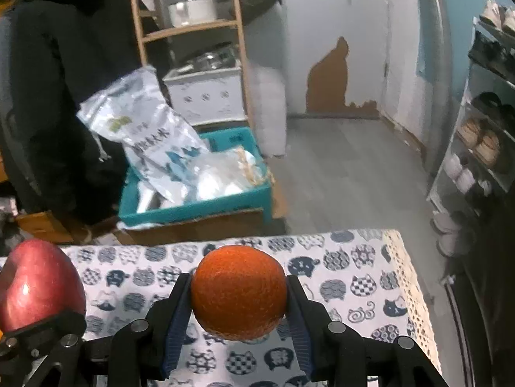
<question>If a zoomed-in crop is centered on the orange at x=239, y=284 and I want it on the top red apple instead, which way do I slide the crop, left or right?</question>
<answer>left</answer>
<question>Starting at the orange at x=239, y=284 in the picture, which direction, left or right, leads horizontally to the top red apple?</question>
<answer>left</answer>
